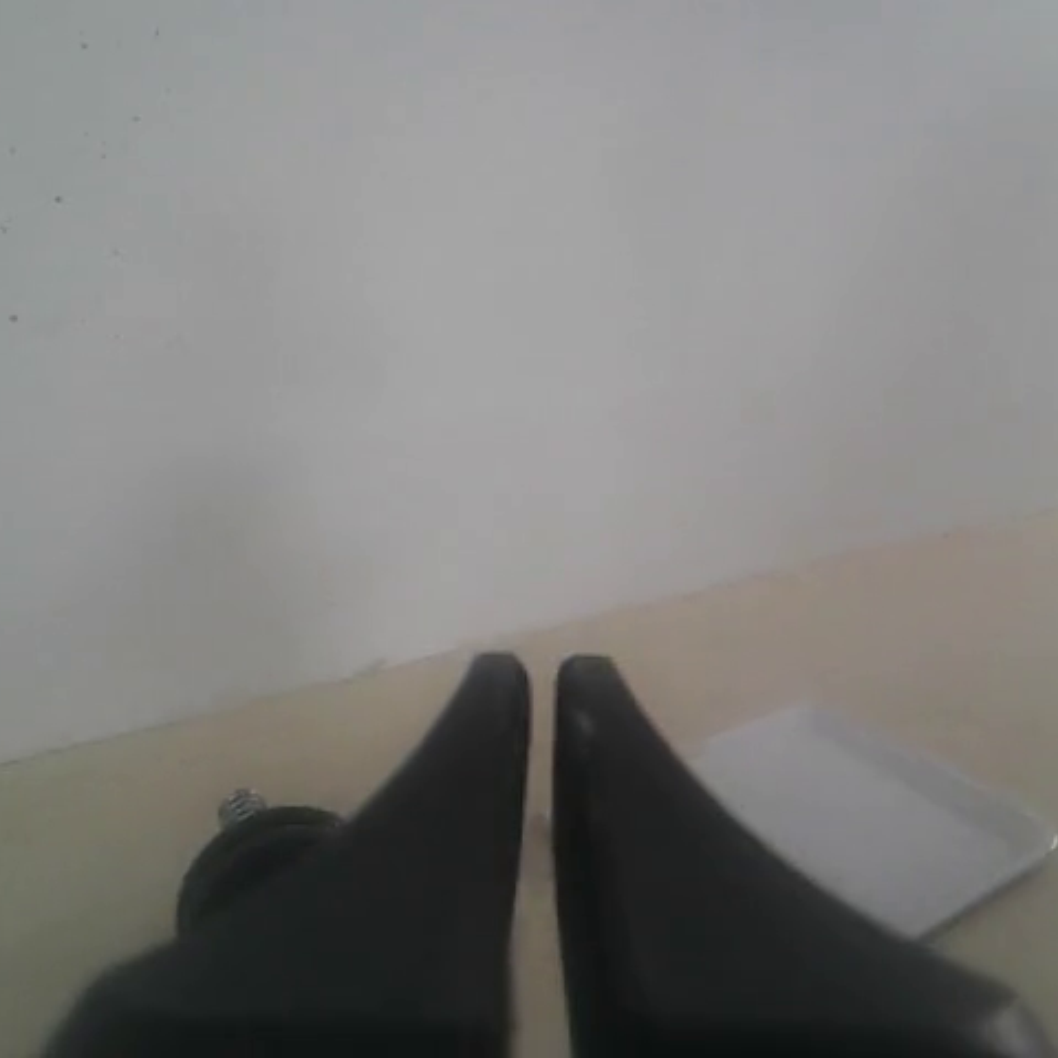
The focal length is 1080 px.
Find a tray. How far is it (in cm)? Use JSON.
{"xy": [873, 818], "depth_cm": 63.7}
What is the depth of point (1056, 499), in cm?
112.4
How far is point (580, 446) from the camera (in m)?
0.82
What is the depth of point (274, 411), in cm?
69.8
